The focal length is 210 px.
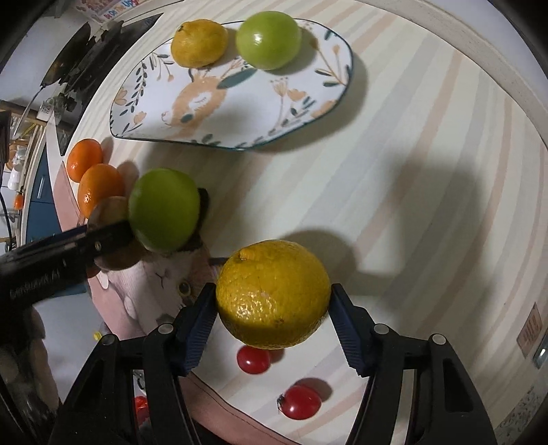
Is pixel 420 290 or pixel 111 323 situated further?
pixel 111 323

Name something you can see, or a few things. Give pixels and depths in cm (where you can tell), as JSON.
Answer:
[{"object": "yellow citrus", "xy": [274, 294], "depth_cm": 8.6}, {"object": "lemon", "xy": [198, 42]}, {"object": "green fruit", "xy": [269, 39]}]

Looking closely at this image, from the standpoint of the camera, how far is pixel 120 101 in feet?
0.591

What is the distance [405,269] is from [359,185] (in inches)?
2.69

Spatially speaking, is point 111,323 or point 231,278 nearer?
point 231,278

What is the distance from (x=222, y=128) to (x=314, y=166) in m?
0.079

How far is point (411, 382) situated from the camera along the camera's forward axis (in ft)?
0.380

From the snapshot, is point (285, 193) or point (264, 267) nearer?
point (264, 267)

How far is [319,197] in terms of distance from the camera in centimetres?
14.3

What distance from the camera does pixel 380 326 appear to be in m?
0.071

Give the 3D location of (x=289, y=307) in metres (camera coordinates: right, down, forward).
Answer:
(0.007, 0.031, 0.085)

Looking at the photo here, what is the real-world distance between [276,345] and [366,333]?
0.143 feet

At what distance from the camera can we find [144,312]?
0.182 m

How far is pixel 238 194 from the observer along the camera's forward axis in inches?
6.20

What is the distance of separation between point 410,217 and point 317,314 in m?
0.097

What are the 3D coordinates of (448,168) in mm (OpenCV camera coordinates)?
(138, -50, 117)

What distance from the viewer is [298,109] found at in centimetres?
13.6

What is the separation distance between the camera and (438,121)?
117 mm
